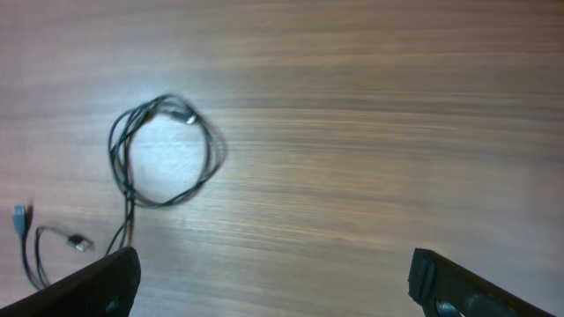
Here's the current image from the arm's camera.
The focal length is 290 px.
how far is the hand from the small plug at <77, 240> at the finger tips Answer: roughly 40.3 centimetres
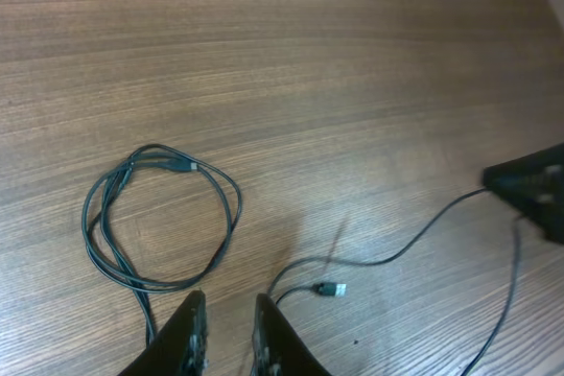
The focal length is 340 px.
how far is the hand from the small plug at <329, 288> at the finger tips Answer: roughly 30.5 centimetres
